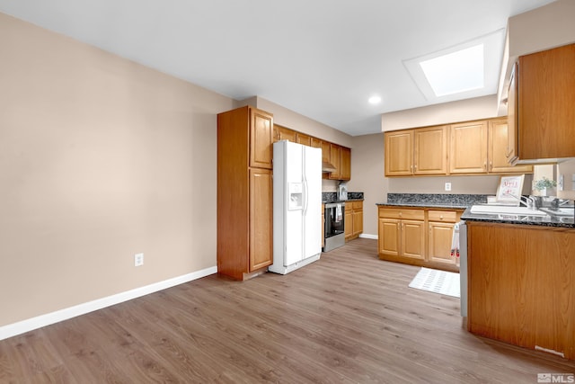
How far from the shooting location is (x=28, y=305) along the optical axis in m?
2.10

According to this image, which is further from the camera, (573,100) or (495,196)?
(495,196)

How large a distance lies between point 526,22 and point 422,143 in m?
2.37

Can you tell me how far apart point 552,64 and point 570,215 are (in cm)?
122

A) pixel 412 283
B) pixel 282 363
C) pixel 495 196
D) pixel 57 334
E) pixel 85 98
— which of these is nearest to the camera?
pixel 282 363

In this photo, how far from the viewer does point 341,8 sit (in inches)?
76.2

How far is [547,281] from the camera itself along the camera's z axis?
176 cm

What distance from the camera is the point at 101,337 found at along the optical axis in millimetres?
2006

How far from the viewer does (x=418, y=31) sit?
2219mm

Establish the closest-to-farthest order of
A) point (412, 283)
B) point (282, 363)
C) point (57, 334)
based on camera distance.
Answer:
point (282, 363)
point (57, 334)
point (412, 283)

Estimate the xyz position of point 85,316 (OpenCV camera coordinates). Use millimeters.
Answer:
(-1859, 1143, 2338)

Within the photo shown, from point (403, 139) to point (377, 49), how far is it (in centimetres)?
230

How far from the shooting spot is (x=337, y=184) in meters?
6.25

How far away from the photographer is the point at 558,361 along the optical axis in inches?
66.4

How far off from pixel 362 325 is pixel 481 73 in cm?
323

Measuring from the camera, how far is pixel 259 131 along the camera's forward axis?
3.41 meters

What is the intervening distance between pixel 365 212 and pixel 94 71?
17.9 feet

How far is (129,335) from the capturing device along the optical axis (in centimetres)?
203

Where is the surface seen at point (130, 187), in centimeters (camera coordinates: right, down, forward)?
(-168, -5, 271)

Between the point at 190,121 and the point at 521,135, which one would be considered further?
the point at 190,121

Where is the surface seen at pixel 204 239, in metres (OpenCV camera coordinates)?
(-1.13, 0.65, 3.44)

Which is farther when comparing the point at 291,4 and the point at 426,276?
the point at 426,276

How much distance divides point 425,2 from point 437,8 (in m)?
0.15
